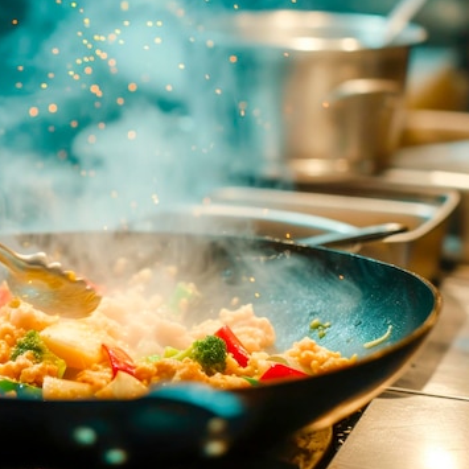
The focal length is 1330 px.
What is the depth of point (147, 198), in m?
1.057
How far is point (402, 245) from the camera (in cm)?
86.8
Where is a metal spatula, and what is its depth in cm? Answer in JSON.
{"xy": [33, 274], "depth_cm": 76.7}
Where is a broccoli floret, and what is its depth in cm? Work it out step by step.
Pixel: (206, 354)
Endpoints: (171, 353), (226, 356)
Apparent size = √((226 - 171)² + (356 - 353)²) = 55 px
Actual size ≈ 3.0 cm
Distance = focal length × actual size / apparent size = 1330 × 3.0 / 55 = 72.5 cm
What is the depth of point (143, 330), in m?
0.793
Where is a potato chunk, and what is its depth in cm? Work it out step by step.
Pixel: (74, 342)
Endpoints: (41, 330), (102, 353)
Apparent size = √((102 - 41)² + (353 - 330)²) = 65 px
Actual size ≈ 3.6 cm
Distance = focal length × actual size / apparent size = 1330 × 3.6 / 65 = 73.7 cm
